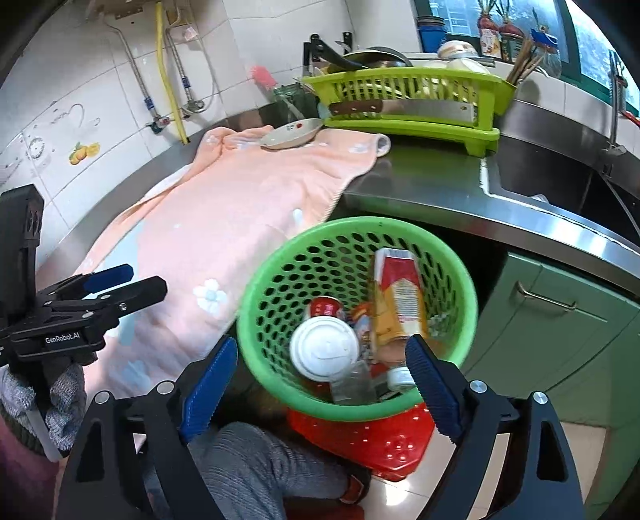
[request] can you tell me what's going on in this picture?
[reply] a kitchen seen from a gripper's camera, with a round green basket of cans and packages in front of a metal counter that has a pink towel, a green dish rack and a sink.
[request] distance camera the green perforated basket @ (x=248, y=304)
[reply] 0.287 m
[request] what depth is the red can @ (x=326, y=308) at
[reply] 0.366 m
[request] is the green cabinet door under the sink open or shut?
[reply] shut
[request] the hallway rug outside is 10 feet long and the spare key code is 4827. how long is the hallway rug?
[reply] 10 feet
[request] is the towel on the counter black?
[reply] no, it's pink
[request] Is the white-lidded cup @ (x=324, y=350) at less than 0.67 m from the camera?
[reply] yes
[request] How far is pixel (x=151, y=179) from where the picture was taken?
[reply] 0.564 m
